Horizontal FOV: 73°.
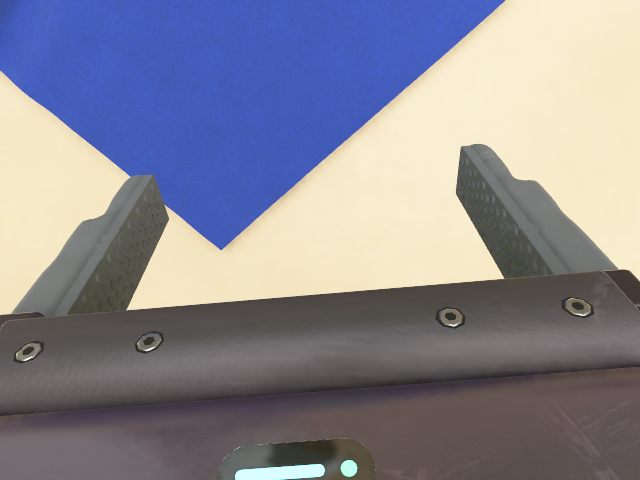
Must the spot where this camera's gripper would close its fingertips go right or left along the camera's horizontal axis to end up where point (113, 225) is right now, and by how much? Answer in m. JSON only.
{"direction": "left", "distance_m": 0.058}

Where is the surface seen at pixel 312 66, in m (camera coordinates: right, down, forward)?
(-0.005, -0.123, 0.306)

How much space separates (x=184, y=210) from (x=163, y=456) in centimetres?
30.6

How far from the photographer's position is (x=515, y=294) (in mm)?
74

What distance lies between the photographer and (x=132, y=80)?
0.977 feet

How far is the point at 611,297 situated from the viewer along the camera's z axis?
7.2 centimetres

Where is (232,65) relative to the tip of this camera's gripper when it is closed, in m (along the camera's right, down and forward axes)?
(-0.057, -0.100, 0.138)

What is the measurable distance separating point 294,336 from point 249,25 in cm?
27.5

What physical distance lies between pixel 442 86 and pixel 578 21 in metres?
0.106

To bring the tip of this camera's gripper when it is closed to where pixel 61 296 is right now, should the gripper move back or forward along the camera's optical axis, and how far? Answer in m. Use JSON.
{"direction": "back", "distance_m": 0.058}

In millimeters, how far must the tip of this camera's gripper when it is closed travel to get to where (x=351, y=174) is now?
193

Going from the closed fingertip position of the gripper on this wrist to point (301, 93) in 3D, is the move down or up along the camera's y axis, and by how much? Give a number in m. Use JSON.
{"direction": "up", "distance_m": 0.085}

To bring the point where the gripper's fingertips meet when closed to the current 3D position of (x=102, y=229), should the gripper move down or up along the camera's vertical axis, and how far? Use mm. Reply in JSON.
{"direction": "down", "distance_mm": 18}

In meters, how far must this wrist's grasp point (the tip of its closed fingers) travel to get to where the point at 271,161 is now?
0.180

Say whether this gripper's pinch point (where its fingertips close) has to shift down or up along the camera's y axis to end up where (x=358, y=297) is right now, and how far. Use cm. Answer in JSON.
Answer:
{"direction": "down", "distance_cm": 3.1}

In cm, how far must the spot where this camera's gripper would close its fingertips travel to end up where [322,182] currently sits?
19.0

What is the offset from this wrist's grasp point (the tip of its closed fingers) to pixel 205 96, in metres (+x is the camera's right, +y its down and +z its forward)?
(-0.077, -0.081, 0.145)

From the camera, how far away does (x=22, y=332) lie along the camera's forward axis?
7.7cm

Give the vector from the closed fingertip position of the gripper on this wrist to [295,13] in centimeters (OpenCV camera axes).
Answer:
(-1.2, -13.1, 12.8)

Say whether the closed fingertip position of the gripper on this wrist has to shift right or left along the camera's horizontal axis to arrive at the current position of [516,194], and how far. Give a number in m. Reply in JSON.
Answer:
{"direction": "right", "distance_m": 0.060}
